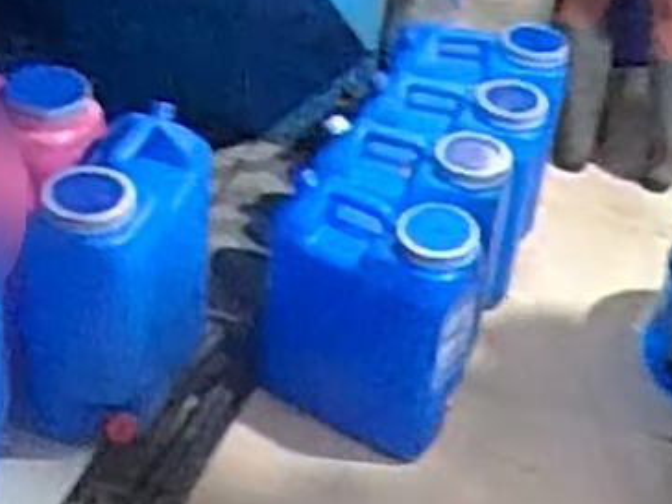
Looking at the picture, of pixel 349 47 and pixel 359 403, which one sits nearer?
pixel 359 403

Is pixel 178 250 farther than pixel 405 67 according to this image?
No

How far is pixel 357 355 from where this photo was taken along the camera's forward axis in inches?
81.78

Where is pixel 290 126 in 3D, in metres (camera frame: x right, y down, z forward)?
(-0.089, -0.248, 2.607)

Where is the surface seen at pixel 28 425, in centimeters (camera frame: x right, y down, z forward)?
(-42.9, 24.2, 184.3)

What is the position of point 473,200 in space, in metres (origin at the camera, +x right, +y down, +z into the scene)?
(0.210, -0.079, 2.029)

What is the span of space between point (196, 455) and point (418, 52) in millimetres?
906

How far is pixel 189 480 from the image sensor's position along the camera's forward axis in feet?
6.780

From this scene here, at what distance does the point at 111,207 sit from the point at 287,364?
0.619 meters

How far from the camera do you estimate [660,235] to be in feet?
8.932

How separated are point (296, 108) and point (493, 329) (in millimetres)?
572

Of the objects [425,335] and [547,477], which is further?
[547,477]

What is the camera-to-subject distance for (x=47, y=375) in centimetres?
182.2

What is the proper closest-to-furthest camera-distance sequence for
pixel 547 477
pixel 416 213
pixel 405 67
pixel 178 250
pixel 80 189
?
pixel 80 189 < pixel 178 250 < pixel 416 213 < pixel 547 477 < pixel 405 67

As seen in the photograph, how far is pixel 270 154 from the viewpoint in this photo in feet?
8.734

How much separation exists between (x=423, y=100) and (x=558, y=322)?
489 mm

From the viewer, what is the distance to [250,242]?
2.422 meters

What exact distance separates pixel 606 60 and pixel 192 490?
1.294 meters

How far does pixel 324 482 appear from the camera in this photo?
7.013 feet

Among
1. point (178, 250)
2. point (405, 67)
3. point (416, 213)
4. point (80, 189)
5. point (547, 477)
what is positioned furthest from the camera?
point (405, 67)

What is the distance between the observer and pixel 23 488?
5.899 ft

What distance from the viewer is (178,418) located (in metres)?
2.136

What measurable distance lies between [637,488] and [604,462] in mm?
73
